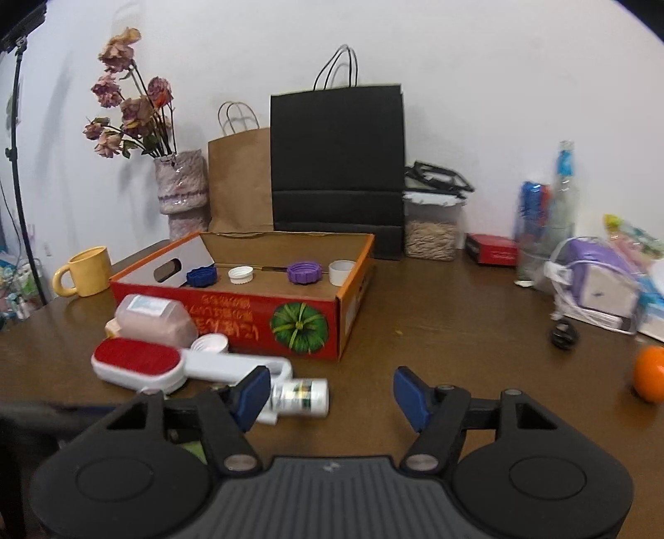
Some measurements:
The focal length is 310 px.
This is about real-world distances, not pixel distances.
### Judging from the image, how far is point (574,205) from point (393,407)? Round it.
roughly 56 cm

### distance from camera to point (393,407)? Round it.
roughly 24 cm

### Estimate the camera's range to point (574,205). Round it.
roughly 46 cm

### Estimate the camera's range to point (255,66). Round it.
roughly 55 cm

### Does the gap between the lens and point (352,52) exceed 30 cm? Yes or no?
yes

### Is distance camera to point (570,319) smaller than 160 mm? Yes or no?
no

